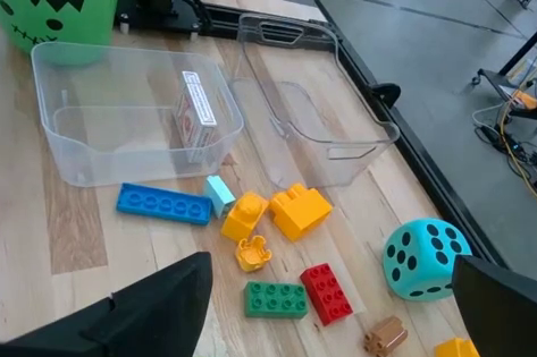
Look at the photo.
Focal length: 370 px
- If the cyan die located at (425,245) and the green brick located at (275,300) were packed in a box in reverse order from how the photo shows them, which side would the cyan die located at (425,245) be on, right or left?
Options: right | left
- left
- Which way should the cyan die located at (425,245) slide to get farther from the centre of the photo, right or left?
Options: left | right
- right
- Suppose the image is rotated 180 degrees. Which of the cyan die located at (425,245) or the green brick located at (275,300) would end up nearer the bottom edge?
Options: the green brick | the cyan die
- the cyan die
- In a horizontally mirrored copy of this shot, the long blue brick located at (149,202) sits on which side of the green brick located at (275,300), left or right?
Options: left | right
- right
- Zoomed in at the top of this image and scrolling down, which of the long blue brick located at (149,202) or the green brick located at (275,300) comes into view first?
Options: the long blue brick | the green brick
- the long blue brick
